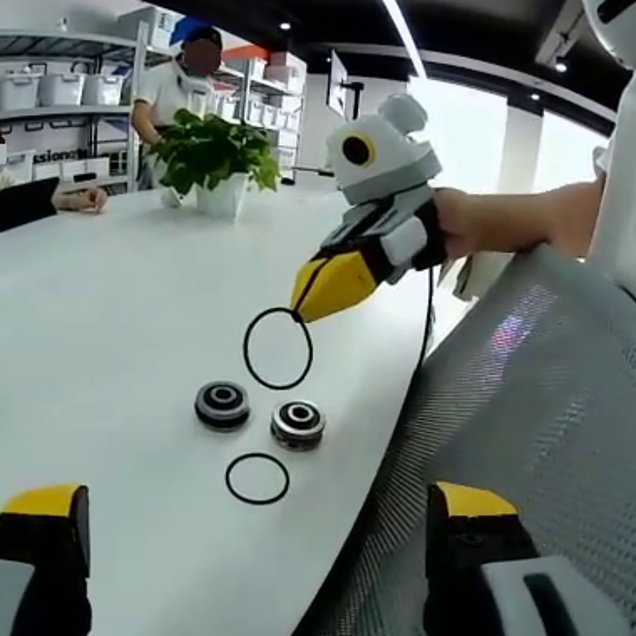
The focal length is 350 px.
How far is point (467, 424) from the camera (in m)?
0.229
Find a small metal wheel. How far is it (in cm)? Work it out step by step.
Pixel: (220, 399)
Endpoints: (194, 406), (248, 406)
Size in the image = 248 - 194 = 54 px
Actual size: about 4.2 cm
Depth = focal length * actual size / size in the image = 350 * 4.2 / 54 = 27.2 cm
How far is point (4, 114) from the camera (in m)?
1.365
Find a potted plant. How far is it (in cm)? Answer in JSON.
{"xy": [213, 156], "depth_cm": 83.1}
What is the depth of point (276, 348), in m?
0.379
